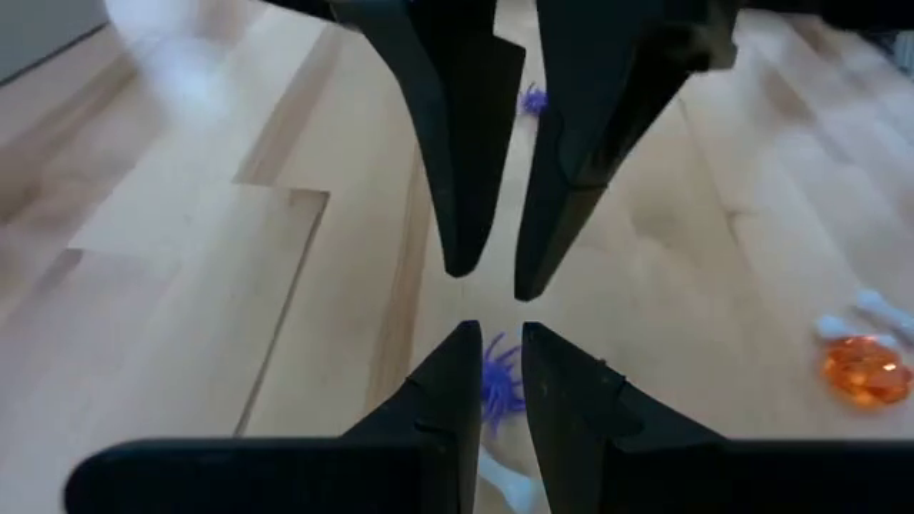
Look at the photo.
Quick check: is the purple spider at <503, 401> more than 0.53 in off the gripper's aim line? Format: JSON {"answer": true}
Vertically in the frame, which direction is the purple spider at <503, 401> from the bone at <521, 487>: down or up? Format: JSON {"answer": "up"}
